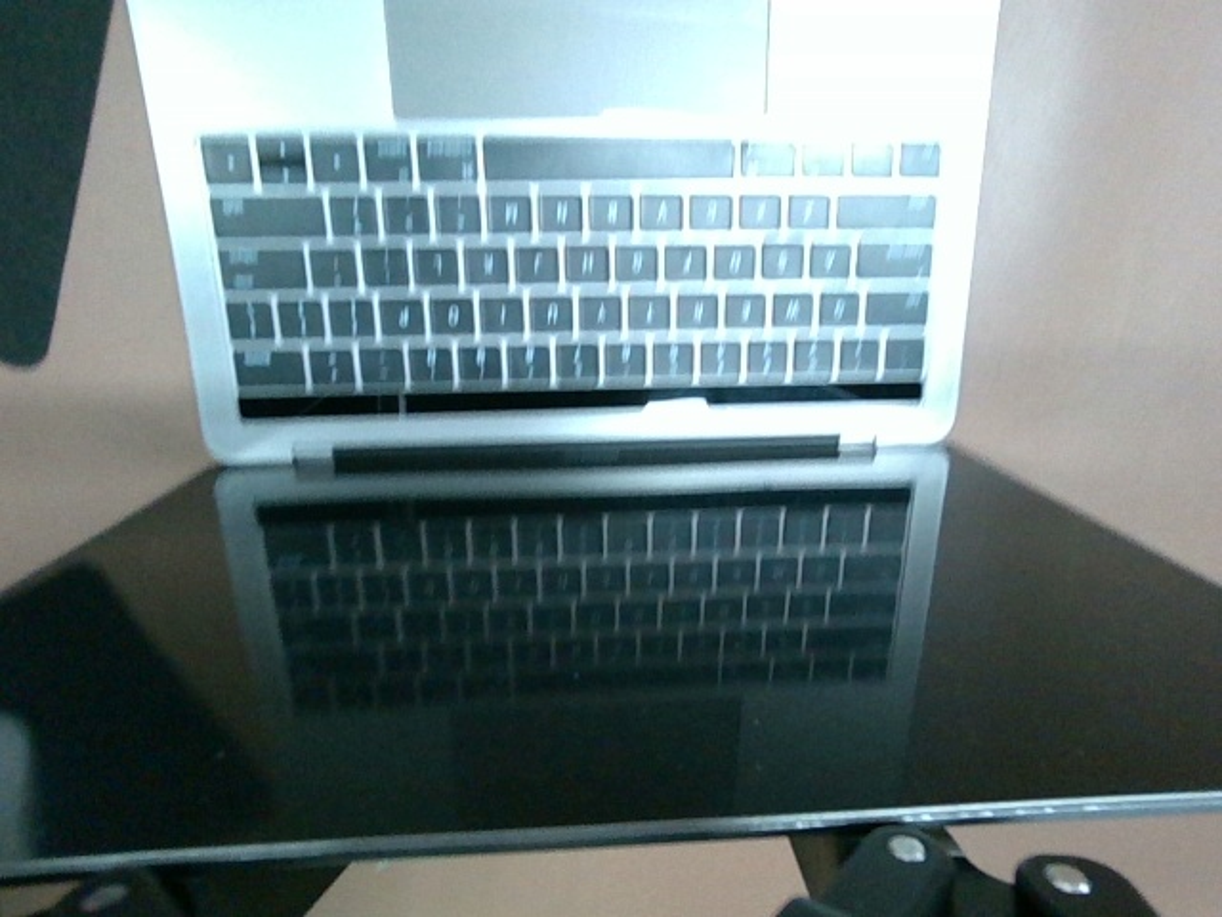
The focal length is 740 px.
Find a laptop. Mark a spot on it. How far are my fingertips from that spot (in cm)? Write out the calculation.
Where the fingertips would meet: at (570, 746), depth ≈ 16.4 cm
Laptop: at (472, 224), depth ≈ 27.2 cm
Forward = object depth − fingertip depth = 27.2 − 16.4 = 10.8 cm
Right of the fingertips ≈ -4.3 cm
Down from the fingertips ≈ -15.1 cm
Distance = √(forward² + right² + down²) = √(10.8² + (-4.3)² + (-15.1)²) = 19.1 cm
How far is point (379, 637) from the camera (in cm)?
17.9
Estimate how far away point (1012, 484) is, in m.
0.268
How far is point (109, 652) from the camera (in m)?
0.172
